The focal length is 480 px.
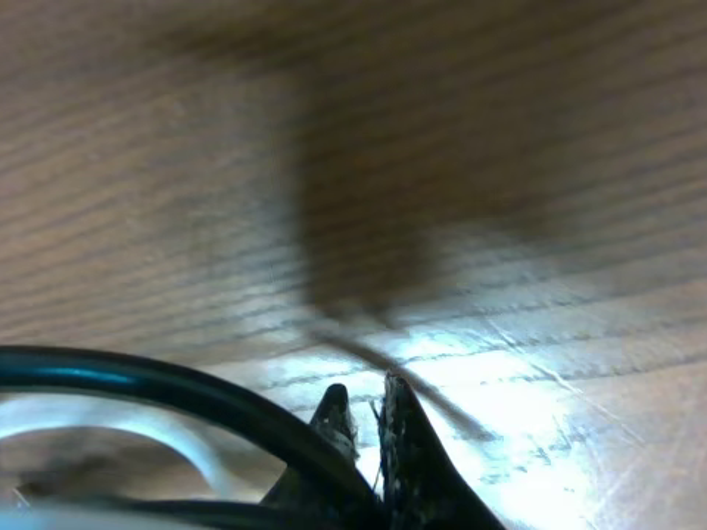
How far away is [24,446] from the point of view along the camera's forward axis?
14.2 centimetres

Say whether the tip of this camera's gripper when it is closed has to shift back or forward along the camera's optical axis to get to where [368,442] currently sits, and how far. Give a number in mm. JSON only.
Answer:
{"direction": "back", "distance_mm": 24}

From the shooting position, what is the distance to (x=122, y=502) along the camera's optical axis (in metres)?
0.139

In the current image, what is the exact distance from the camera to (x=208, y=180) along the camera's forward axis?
11.2 centimetres

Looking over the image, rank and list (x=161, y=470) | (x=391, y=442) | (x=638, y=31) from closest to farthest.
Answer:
(x=391, y=442), (x=638, y=31), (x=161, y=470)

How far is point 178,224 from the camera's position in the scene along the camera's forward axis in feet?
0.381

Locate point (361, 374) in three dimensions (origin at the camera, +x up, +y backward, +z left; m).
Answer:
(-0.027, -0.120, -0.002)

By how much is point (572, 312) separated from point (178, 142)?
0.098 meters

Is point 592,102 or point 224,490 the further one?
point 224,490

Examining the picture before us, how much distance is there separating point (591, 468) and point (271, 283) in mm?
91

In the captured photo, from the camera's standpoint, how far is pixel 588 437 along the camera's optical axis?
0.115 meters

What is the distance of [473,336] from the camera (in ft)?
0.370

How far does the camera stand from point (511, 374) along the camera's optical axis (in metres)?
0.114

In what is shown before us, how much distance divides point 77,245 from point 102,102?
0.037 m

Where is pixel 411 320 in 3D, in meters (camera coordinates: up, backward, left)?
(-0.013, -0.114, -0.014)

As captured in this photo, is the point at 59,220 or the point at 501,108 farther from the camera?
the point at 59,220

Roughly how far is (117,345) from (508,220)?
10.5cm

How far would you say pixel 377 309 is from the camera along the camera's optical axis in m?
0.114

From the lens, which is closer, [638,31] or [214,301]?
[638,31]

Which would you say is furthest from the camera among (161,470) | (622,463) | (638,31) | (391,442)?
(161,470)

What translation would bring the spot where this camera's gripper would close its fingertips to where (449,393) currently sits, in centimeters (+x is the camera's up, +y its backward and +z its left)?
(0.3, -2.2, -2.3)

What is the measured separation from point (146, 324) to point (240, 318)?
0.026 metres

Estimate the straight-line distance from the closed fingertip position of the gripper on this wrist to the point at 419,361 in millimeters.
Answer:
28

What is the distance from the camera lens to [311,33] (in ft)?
0.330

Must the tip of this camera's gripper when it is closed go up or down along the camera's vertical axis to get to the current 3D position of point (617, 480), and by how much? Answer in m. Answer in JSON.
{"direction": "down", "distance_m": 0.019}

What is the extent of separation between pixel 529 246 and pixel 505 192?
0.044 ft

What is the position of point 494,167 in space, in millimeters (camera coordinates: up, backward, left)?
(21, -102, -30)
